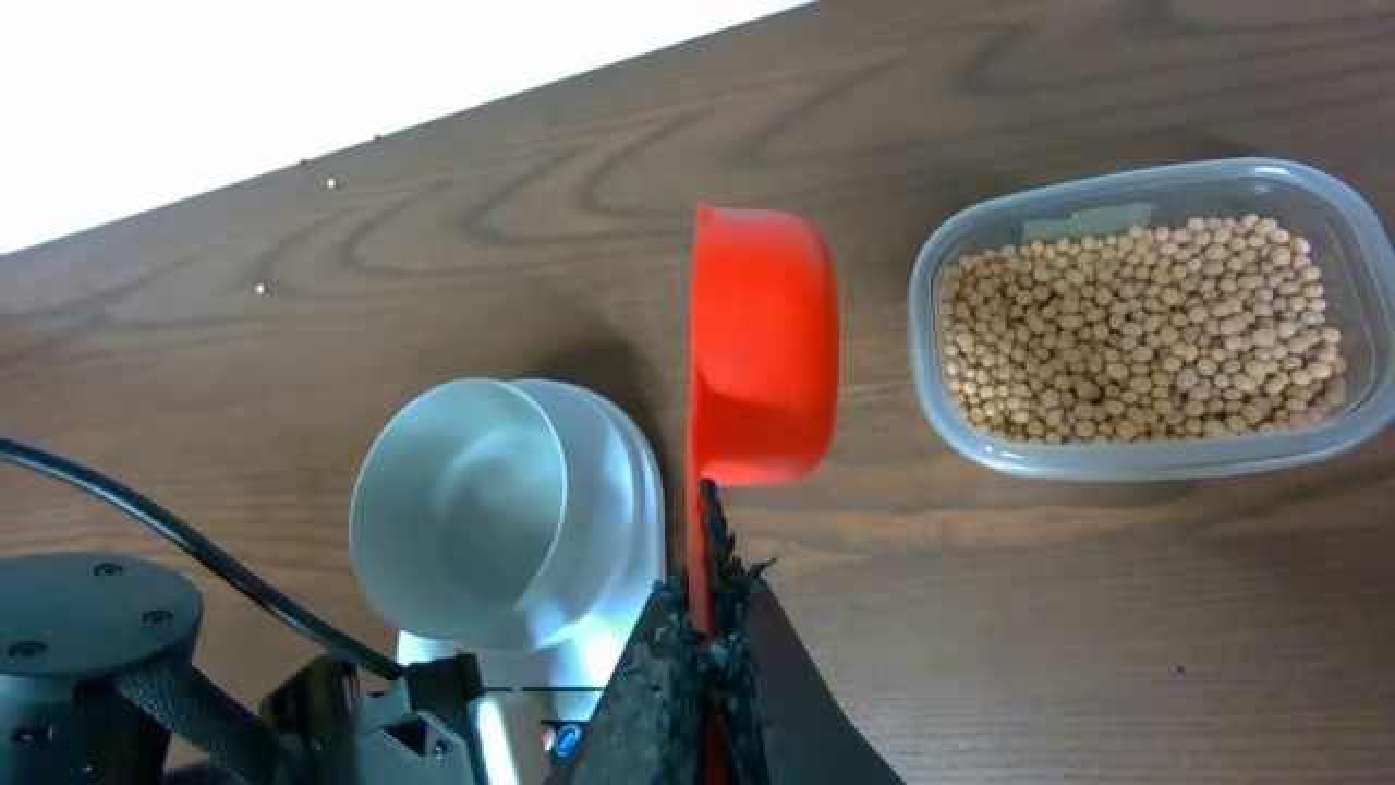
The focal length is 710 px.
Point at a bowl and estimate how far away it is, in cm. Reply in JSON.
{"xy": [1156, 197], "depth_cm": 27.9}
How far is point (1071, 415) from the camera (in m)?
0.275
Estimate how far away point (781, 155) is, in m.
0.425
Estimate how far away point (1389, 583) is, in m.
0.270
